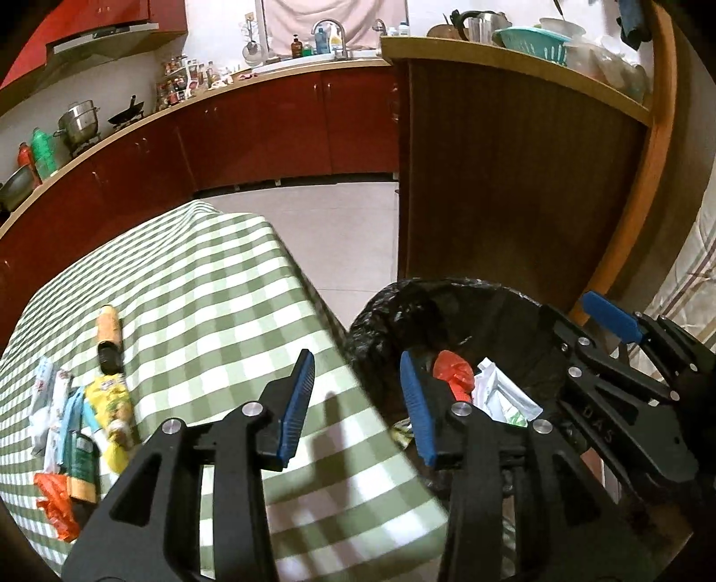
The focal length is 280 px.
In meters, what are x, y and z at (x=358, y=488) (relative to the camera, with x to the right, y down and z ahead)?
(0.000, 0.089, 0.101)

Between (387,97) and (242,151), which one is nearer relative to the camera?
(387,97)

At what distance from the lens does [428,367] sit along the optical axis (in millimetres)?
295

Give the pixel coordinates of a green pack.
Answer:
[80,461]

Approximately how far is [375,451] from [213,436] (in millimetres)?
76

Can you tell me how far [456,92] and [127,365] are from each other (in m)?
0.540

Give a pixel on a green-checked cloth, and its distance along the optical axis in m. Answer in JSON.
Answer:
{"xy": [201, 304], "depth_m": 0.183}

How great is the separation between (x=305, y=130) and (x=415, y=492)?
1657 mm

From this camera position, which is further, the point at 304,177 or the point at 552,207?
the point at 304,177

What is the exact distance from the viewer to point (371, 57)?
1.352 metres

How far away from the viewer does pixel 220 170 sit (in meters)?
1.574

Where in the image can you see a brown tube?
(109, 331)

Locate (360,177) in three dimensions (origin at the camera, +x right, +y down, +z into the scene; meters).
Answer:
(0.011, -0.717, 1.650)

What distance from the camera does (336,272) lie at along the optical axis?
1.099m

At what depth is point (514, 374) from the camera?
0.264 metres

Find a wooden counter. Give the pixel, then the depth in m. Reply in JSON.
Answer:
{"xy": [514, 179], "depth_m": 0.438}

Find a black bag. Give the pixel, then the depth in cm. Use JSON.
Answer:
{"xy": [492, 309], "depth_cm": 28.1}

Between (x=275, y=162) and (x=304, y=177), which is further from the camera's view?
(x=304, y=177)

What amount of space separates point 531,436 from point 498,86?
489 mm

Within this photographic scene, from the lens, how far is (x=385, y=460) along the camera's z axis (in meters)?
0.110

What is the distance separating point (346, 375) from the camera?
0.142 meters

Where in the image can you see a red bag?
[53, 497]

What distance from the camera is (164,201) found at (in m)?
1.362
